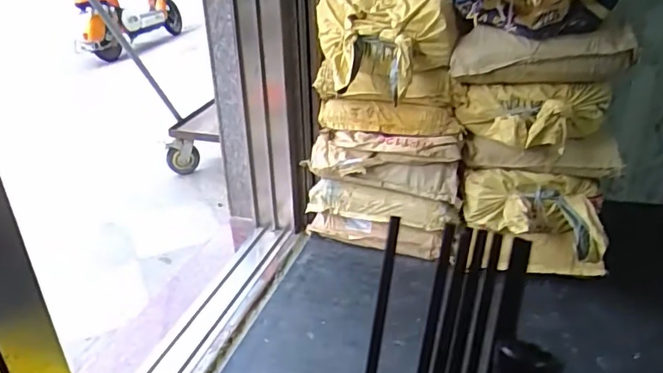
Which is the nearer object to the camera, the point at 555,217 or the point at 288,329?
the point at 288,329

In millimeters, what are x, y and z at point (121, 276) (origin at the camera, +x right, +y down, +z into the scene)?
(-755, 323, 1945)

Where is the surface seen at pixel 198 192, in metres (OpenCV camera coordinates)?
(-0.582, 0.028, 2.374)

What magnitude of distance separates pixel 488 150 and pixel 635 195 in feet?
3.000

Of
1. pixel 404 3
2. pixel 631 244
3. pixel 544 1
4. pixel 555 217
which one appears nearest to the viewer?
pixel 544 1

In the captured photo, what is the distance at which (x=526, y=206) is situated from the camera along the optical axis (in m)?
1.473

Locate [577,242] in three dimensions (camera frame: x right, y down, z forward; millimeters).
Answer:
(676, 155, 1487)

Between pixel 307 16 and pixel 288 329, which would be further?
pixel 307 16

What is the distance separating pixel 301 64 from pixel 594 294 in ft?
3.641

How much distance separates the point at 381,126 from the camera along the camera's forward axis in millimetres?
1608

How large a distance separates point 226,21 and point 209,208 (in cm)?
85.4

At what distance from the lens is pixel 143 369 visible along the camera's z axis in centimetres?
132.3

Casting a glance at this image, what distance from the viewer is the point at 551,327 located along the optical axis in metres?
1.511

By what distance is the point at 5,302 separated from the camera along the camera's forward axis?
0.819 metres

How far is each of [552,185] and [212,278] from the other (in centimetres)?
101.8

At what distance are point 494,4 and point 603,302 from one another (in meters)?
0.904

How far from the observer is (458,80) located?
145.9 centimetres

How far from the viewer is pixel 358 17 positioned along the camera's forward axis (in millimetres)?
1412

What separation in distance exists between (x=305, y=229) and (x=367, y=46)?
679 mm

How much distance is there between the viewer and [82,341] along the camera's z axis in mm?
1558

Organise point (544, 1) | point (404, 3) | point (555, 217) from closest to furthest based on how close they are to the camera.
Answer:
point (544, 1), point (404, 3), point (555, 217)

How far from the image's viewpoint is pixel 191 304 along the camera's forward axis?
1507mm
